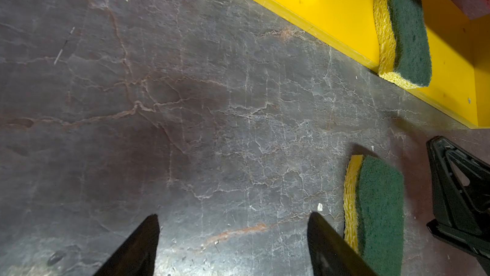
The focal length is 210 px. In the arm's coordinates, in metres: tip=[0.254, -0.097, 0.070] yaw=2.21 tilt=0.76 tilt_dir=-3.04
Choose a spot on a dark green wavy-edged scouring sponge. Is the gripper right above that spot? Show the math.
Dark green wavy-edged scouring sponge: at (374, 182)
Going straight down, the gripper lands at: (196, 195)
Gap right in the image ≈ 0.173 m
Gap up in the image ≈ 0.000 m
Image right, in the arm's axes = (cos(yaw), sin(yaw)) = (cos(2.21), sin(2.21)) = (-0.597, 0.803)
Image up, in the arm's axes = (-sin(yaw), cos(yaw)) = (-0.803, -0.597)
Move = gap right × image right + gap up × image up = 0.173 × (-0.597, 0.803) + 0.000 × (-0.803, -0.597) = (-0.103, 0.139) m
New position = tip + move = (0.254, -0.097) + (-0.103, 0.139) = (0.151, 0.042) m
Distance to move = √((-0.103)² + 0.139²) = 0.173 m
Lined up (within 0.02 m)? 0.173 ≥ 0.02, so no
